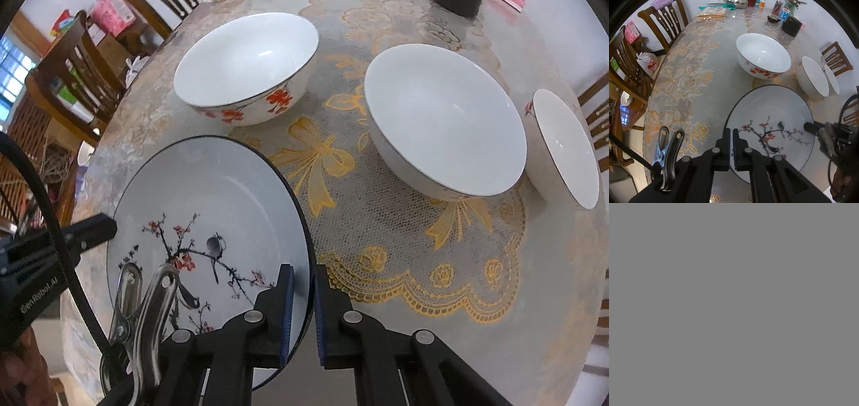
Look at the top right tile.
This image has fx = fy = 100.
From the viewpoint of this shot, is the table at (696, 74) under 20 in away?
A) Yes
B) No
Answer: A) Yes
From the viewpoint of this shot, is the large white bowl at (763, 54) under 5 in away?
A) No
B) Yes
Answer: A) No
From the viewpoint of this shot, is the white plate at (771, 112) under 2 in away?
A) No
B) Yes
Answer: A) No
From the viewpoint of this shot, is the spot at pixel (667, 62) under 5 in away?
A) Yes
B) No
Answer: B) No
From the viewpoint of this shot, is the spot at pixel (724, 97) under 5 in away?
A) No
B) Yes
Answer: A) No
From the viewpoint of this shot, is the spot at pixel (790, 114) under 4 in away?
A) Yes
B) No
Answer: B) No
